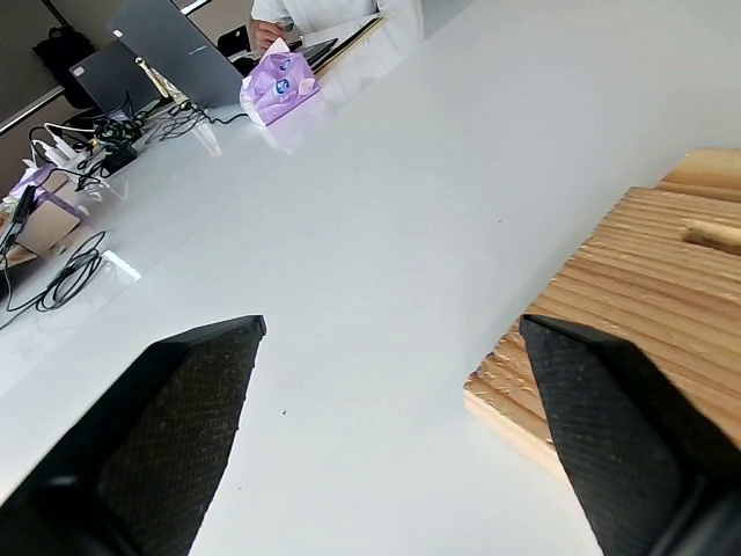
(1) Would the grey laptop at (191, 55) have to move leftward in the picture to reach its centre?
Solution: No
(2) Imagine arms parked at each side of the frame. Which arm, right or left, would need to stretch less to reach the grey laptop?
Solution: Left
